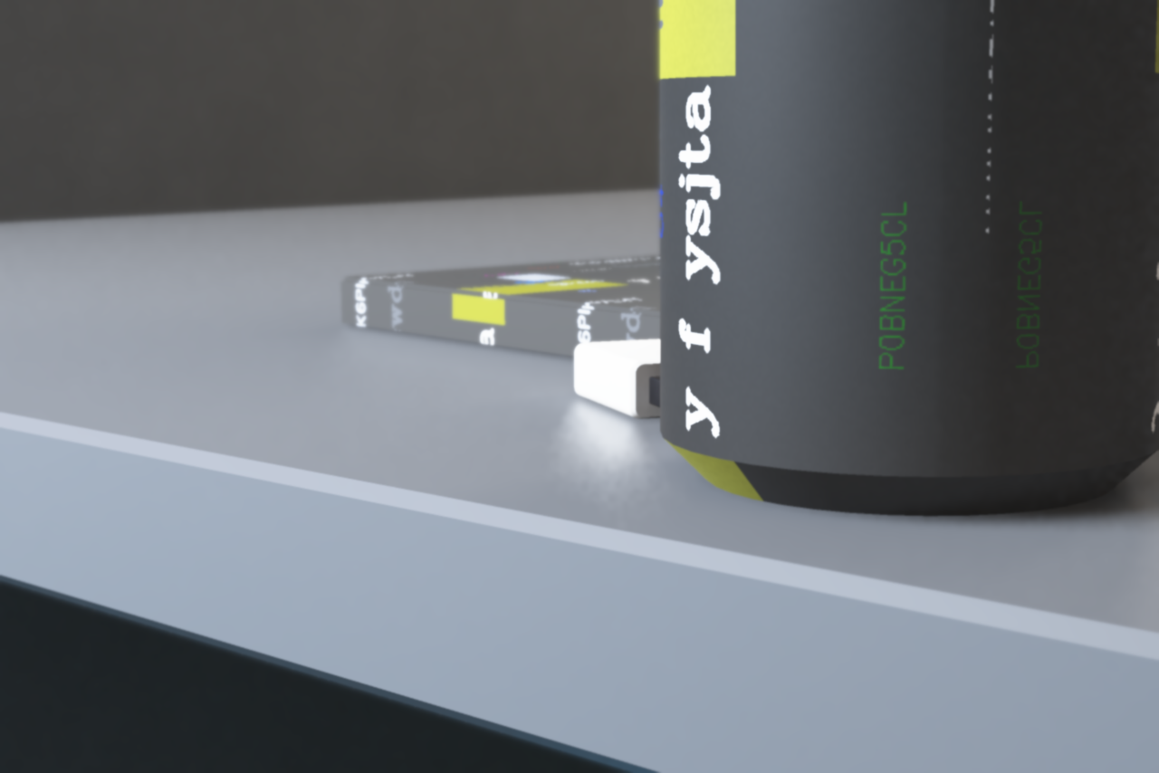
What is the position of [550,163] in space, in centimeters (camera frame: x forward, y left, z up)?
(116.9, 1.8, 13.3)

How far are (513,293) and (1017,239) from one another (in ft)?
0.639

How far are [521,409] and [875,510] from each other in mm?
100

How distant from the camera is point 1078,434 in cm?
23.6

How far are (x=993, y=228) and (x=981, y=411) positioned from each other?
0.071 feet

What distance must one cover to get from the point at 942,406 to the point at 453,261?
1.431ft

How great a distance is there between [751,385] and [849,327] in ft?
0.050

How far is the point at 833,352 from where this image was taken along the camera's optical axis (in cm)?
23.4

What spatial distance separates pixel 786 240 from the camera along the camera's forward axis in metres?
0.235

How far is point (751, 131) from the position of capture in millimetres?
237

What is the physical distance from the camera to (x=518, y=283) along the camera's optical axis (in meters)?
0.437

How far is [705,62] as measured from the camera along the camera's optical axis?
242 millimetres

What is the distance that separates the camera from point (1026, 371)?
9.15 inches

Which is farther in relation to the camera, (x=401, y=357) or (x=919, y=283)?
(x=401, y=357)

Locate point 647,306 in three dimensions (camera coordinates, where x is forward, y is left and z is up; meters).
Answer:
(0.385, -0.013, 0.016)

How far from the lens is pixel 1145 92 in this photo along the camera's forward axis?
23.7 centimetres

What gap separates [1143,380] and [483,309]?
0.196 metres

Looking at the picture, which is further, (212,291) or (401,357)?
(212,291)

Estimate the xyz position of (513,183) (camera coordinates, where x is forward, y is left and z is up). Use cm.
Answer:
(114.8, 3.8, 11.9)

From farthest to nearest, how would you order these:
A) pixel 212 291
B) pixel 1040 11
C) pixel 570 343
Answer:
pixel 212 291 > pixel 570 343 > pixel 1040 11

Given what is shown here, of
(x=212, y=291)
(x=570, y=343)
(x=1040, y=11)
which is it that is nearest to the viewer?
(x=1040, y=11)

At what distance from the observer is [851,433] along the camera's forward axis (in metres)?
0.234

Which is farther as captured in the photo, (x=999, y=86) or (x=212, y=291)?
(x=212, y=291)
